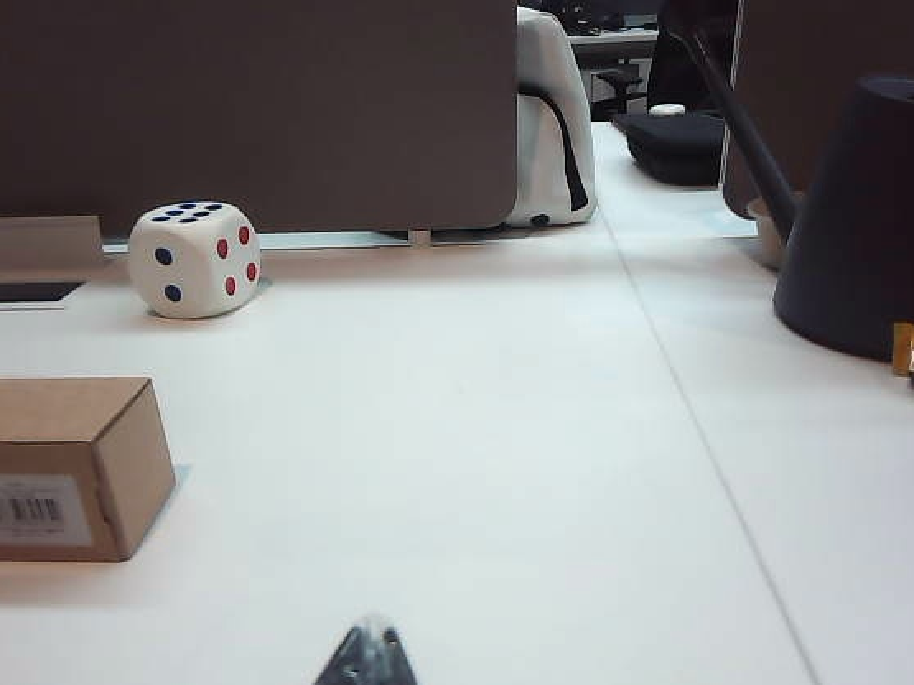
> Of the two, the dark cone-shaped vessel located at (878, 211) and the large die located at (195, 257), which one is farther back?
large die
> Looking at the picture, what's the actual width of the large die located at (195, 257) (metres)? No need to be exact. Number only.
0.11
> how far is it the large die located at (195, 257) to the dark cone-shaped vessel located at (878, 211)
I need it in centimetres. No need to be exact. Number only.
50
